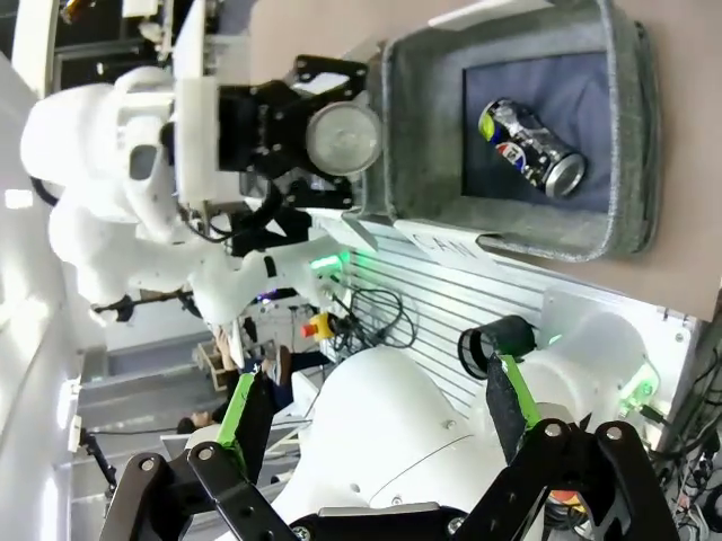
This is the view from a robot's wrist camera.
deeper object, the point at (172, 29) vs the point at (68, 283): the point at (68, 283)
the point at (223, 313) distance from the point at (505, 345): 704 mm
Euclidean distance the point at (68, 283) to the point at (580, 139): 5522 mm
